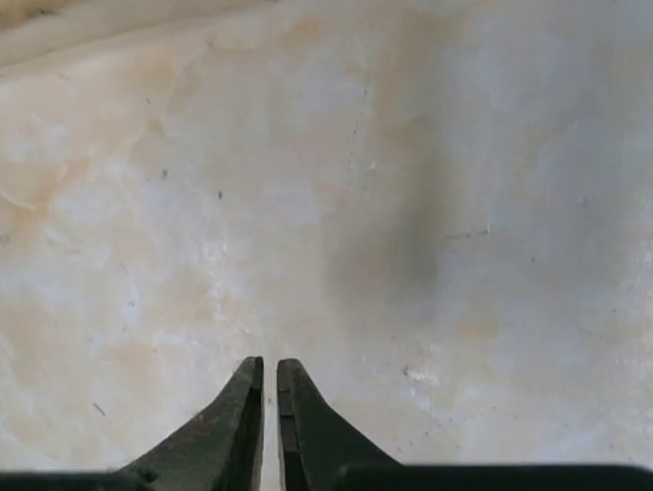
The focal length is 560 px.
**Which is farther away in this picture, pixel (9, 109) or pixel (422, 49)?**
pixel (9, 109)

**Range to pixel (371, 154), in m? Leave out the unit.**
0.173

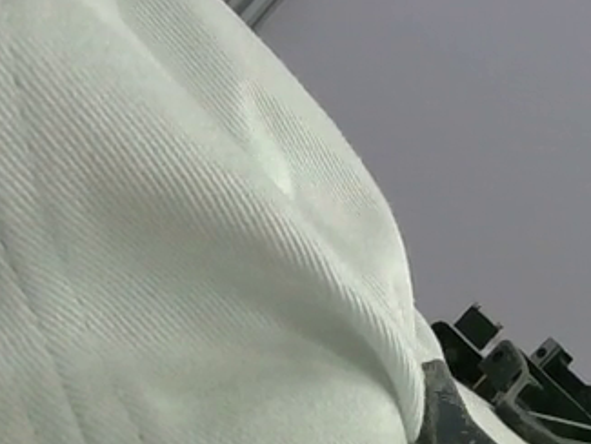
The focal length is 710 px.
**Which is farther away in this picture, pixel (306, 424) or pixel (580, 93)?**
pixel (580, 93)

**Range to pixel (310, 363), in m? Leave out the unit.**
0.109

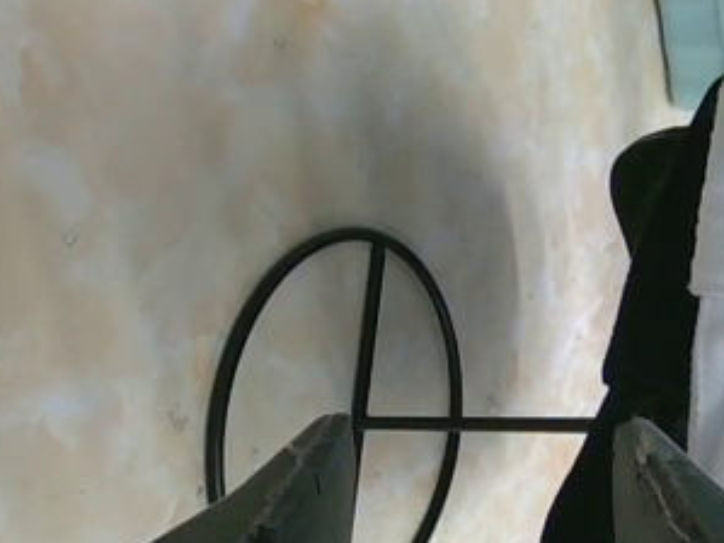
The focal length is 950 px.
**Which is farther away in this picture, pixel (703, 456) or pixel (262, 401)?**
pixel (262, 401)

**Range to pixel (187, 173), in m? Leave out the unit.**
0.282

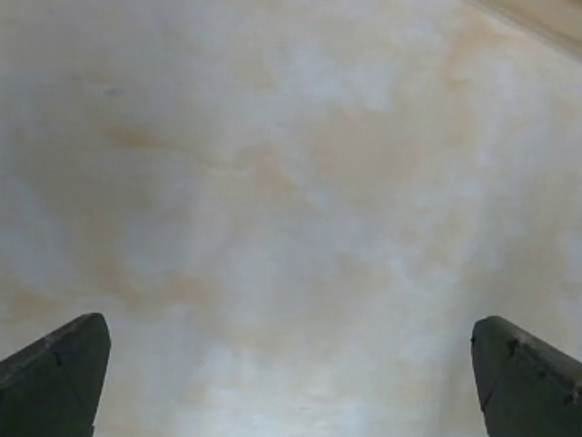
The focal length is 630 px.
**Which is farther away in this picture, pixel (328, 421) or pixel (10, 260)?**
pixel (328, 421)

**Range to pixel (291, 55), in m? Leave out the unit.**
0.258

